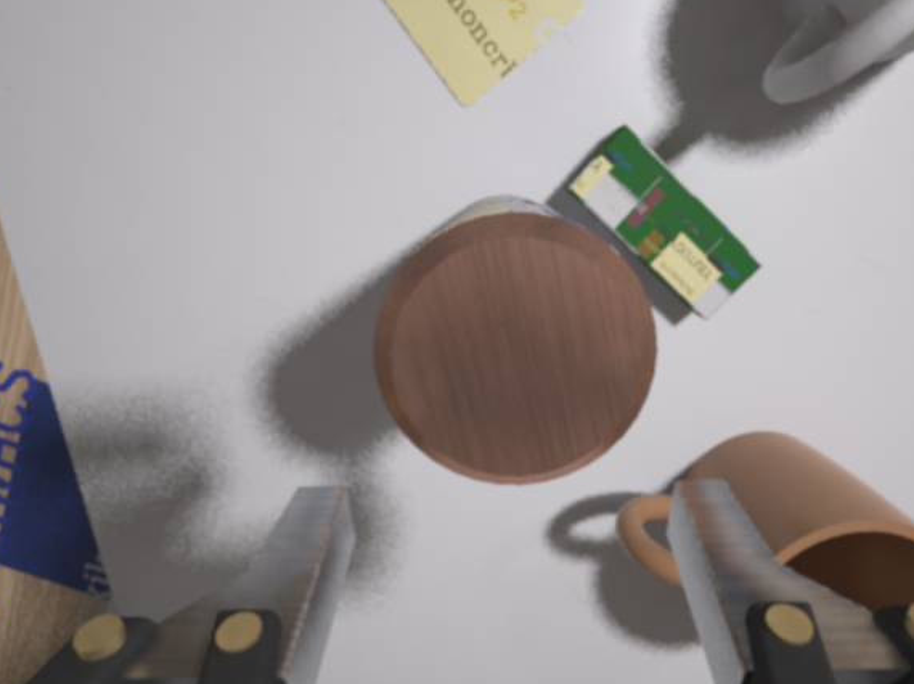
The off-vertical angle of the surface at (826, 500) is 1 deg.
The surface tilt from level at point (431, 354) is 0 deg.
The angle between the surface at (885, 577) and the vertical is 2 deg.
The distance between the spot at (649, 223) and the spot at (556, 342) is 0.126 meters.
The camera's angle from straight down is 15 deg.
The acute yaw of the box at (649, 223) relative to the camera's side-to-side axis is 41 deg.
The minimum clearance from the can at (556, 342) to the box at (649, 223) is 0.010 meters.
